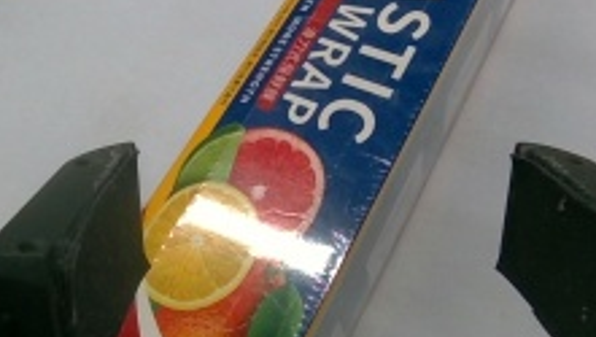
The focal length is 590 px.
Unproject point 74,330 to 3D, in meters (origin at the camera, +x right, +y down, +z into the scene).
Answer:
(-0.026, 0.019, 0.069)

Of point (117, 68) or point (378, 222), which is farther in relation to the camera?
point (117, 68)

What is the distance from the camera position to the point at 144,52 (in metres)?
0.242

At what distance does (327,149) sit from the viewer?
0.143 metres

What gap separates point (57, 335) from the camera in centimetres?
6.8

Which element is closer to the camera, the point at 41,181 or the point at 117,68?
the point at 41,181

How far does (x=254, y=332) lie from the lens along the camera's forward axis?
12.4 cm

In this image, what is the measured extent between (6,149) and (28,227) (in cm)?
17.8

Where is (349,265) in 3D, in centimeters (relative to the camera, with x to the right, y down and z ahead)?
(1.2, 2.2, 13.2)

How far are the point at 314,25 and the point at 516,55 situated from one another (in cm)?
9.0

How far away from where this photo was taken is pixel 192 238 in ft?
0.450

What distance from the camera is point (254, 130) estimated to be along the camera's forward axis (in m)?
0.149

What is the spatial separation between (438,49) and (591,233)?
8.4 centimetres

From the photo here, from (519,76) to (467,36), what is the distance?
5.6 cm

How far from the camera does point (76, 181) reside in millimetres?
83

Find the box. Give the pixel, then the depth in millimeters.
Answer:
[368,68], 153 millimeters

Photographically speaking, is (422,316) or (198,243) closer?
(198,243)

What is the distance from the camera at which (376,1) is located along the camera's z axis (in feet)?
0.535
